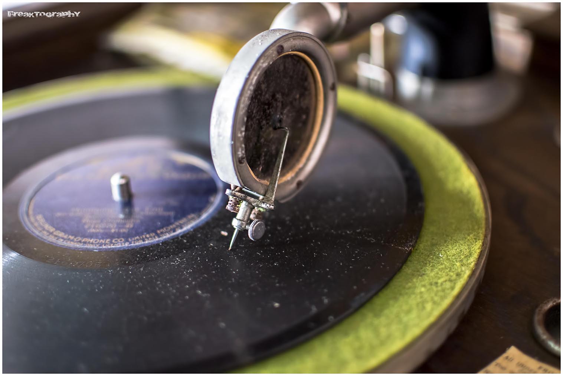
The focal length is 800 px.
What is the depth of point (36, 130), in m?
0.39
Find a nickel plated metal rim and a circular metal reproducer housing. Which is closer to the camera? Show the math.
Nickel plated metal rim: pixel (240, 102), depth ≈ 25.0 cm
Circular metal reproducer housing: pixel (274, 105), depth ≈ 27.8 cm
Depths: 25.0 < 27.8
Answer: nickel plated metal rim
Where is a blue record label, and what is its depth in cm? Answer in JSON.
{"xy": [128, 222], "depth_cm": 30.8}
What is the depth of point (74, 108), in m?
0.41
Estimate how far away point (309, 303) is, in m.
0.26
